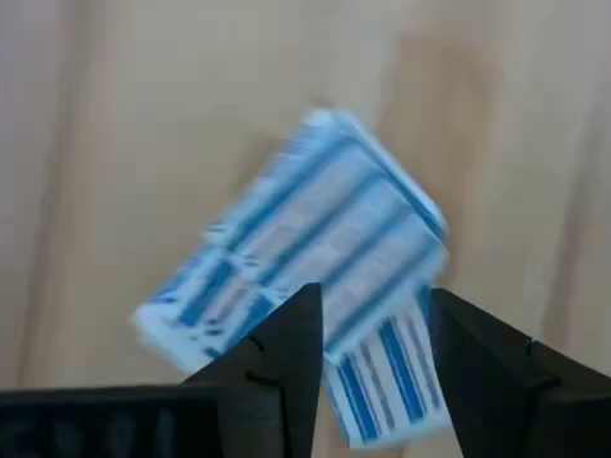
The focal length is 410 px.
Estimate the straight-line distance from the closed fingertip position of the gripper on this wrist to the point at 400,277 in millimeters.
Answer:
45

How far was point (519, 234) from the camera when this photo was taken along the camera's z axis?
0.156 meters

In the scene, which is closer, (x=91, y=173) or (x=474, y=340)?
(x=474, y=340)

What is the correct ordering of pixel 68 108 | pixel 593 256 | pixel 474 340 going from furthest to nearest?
pixel 593 256, pixel 68 108, pixel 474 340

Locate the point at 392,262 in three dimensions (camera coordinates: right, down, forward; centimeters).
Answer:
(3.2, 1.2, 14.9)

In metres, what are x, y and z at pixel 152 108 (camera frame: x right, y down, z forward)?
(-0.050, -0.039, 0.140)

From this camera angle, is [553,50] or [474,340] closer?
[474,340]

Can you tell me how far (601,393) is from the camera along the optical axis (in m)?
0.053

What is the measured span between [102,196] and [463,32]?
0.139 m

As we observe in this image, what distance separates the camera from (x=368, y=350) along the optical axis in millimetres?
152

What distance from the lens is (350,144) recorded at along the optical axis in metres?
0.146

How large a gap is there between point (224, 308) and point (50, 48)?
0.325ft

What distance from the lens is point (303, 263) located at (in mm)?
146

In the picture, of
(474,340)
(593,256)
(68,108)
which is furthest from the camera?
(593,256)

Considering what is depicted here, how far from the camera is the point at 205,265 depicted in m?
0.144

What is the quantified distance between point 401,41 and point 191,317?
0.401ft

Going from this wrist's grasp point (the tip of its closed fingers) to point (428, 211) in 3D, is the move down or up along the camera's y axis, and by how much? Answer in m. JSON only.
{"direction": "up", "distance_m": 0.027}

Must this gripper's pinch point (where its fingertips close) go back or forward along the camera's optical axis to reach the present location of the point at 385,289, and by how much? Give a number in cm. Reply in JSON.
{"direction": "forward", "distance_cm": 4.2}

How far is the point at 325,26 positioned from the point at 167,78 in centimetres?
5.6

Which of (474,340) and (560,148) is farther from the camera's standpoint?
(560,148)

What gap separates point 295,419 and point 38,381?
0.117m

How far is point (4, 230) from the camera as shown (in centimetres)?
14.0

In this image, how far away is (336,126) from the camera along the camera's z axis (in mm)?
145

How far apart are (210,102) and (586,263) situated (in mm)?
160

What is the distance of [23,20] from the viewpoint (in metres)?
0.135

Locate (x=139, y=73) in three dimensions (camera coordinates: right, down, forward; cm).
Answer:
(-5.4, -5.1, 13.9)

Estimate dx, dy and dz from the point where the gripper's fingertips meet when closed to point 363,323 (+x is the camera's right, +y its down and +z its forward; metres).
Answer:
(0.001, 0.015, 0.043)
